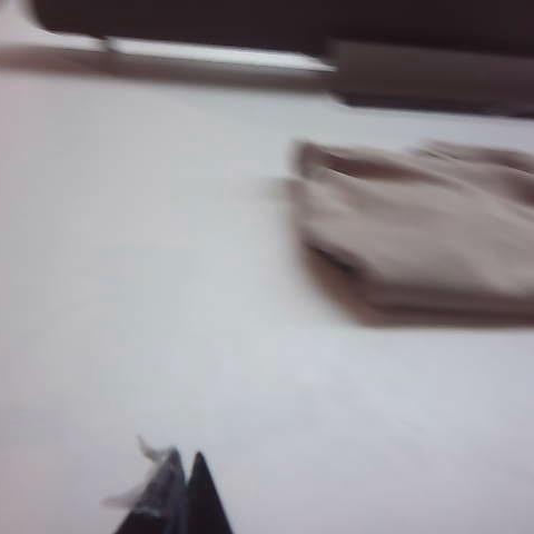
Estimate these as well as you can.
Input: Should the TCP slide left or right to align with the beige cloth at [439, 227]?
Output: Hmm, right.
Input: How far is it, along the gripper's heading, from the fingertips to the beige cloth, in cm?
Output: The beige cloth is 29.0 cm ahead.
